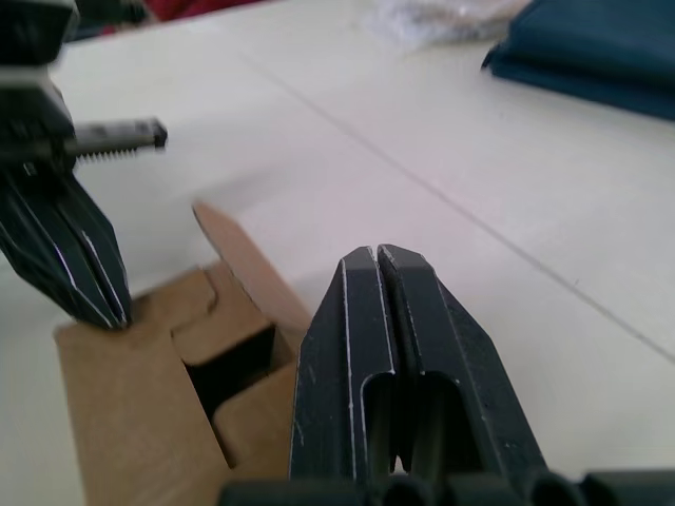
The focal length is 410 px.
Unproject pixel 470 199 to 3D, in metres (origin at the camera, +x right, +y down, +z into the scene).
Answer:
(0.089, -0.034, 0.280)

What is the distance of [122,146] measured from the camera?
0.573 ft

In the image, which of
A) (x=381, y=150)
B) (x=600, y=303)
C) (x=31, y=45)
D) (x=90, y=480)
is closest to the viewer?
(x=90, y=480)

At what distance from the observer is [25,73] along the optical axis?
152 mm

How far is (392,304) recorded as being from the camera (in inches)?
2.83

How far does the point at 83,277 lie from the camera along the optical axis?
5.19 inches

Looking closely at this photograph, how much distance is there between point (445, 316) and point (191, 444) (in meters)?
0.08

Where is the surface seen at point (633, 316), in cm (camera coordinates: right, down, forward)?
(14.8, 3.3, 20.7)

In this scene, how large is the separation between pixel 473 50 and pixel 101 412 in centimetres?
48.2

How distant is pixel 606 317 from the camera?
207mm

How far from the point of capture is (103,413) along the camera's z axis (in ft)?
0.38

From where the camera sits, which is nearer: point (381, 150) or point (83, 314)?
point (83, 314)

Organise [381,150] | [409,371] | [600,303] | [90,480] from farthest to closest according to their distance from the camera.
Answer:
[381,150] → [600,303] → [90,480] → [409,371]

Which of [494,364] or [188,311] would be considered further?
[188,311]

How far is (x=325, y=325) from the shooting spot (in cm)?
6.8

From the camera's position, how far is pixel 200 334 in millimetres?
135

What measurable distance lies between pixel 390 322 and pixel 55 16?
15.1 cm

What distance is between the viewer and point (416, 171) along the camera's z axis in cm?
30.5

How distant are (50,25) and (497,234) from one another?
237 mm

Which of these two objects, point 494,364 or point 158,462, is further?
point 158,462

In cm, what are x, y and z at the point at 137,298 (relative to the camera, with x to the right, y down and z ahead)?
(-7.0, 1.7, 14.4)

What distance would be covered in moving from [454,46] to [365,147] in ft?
0.75

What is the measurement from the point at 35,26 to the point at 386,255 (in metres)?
0.14
